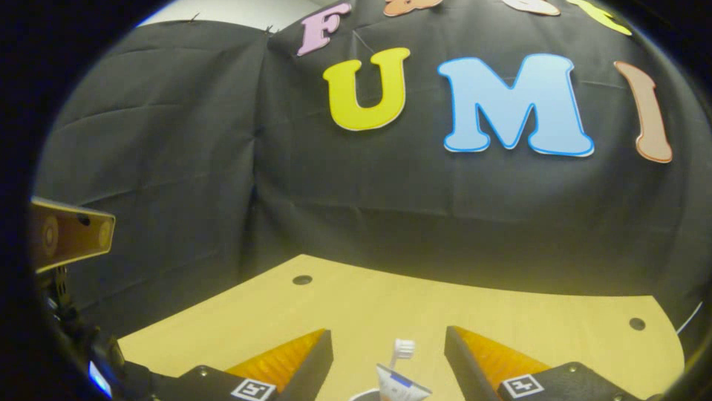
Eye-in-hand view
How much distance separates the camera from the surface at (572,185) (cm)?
35.0
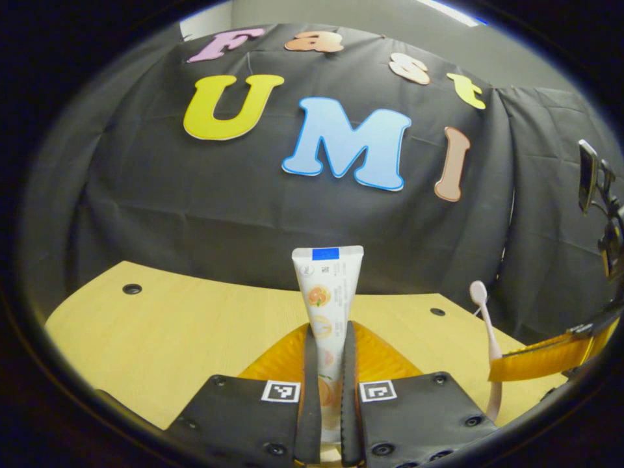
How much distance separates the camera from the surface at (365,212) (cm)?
64.7
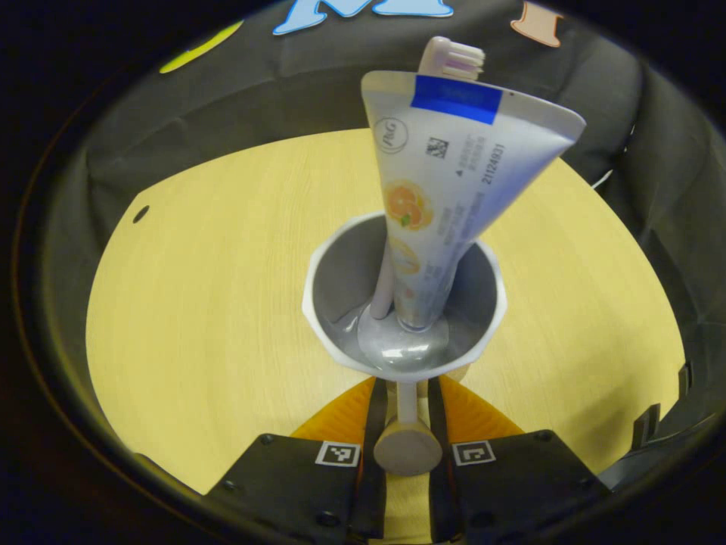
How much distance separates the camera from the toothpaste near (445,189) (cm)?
5.5
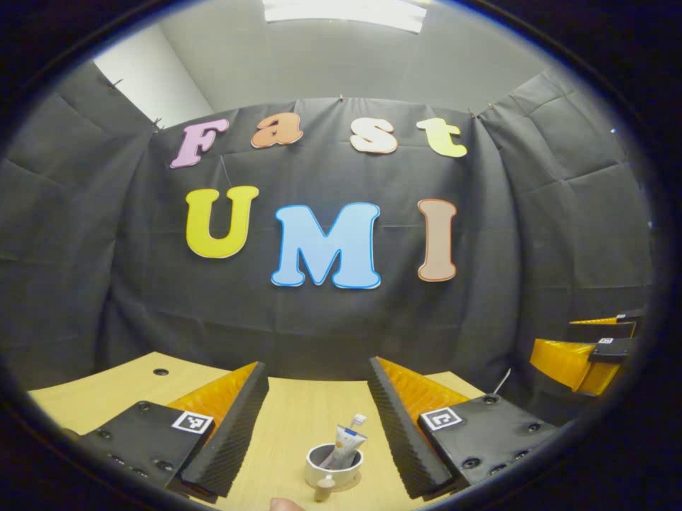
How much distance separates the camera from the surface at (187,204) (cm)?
83.4
